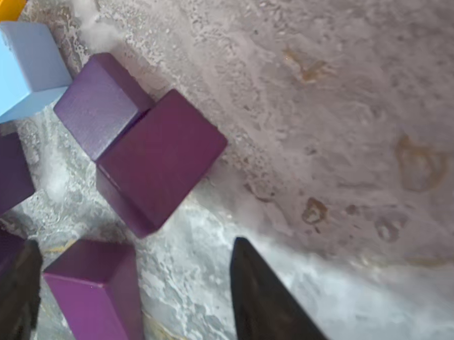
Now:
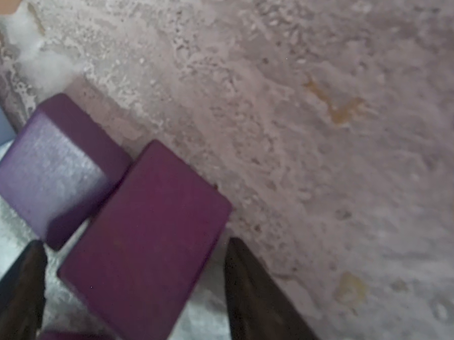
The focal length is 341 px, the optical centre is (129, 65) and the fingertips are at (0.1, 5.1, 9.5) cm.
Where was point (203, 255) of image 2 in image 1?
[201, 169]
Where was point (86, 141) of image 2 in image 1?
[123, 84]
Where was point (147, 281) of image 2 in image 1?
[159, 179]
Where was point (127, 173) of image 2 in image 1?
[151, 108]
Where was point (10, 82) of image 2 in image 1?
[72, 45]
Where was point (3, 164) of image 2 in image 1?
[64, 97]
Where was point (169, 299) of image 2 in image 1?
[173, 192]
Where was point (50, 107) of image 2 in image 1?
[101, 58]
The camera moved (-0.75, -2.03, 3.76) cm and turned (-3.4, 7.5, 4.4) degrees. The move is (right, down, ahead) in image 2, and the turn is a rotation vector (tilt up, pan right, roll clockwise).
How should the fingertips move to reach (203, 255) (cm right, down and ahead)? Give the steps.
In image 1: (201, 169)
Lens distortion: small
With the camera's turn undone = (201, 169) rotated by (3.4, -7.5, -4.4) degrees = (161, 142)
Shift in y = 142 - 255 = -113 px
Pixels from centre = 142 - 65 = 77 px
Depth = (focal length * move down - pixels from centre * move ahead) / shift = (341 * (-2.03) - 77 * 3.76) / (-113) = (-692.23 - 289.52) / (-113) = -981.75 / (-113) = 8.7 cm
Right of the camera: about 1.9 cm
Down from the camera: about 4.5 cm
Offset = (right, down, depth) - fingertips = (1.9, 4.5, 8.7) - (0.1, 5.1, 9.5) = (1.8, -0.6, -0.8) cm
Would the fingertips close on that exact spot? yes
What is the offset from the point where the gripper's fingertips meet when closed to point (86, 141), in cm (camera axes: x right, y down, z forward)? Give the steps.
In image 1: (123, 84)
Lens distortion: small
With the camera's turn undone = (123, 84) rotated by (3.4, -7.5, -4.4) degrees = (79, 66)
Shift in y = 66 - 141 = -75 px
Pixels from centre = 66 - 65 = 1 px
Depth = (focal length * move down - pixels from centre * move ahead) / shift = (341 * (-2.03) - 1 * 3.76) / (-75) = (-692.23 - 3.76) / (-75) = -695.99 / (-75) = 9.3 cm
Right of the camera: about -1.2 cm
Down from the camera: about 1.9 cm
Offset = (right, down, depth) - fingertips = (-1.2, 1.9, 9.3) - (0.1, 5.1, 9.5) = (-1.3, -3.2, -0.2) cm
Would the fingertips close on that exact spot? no
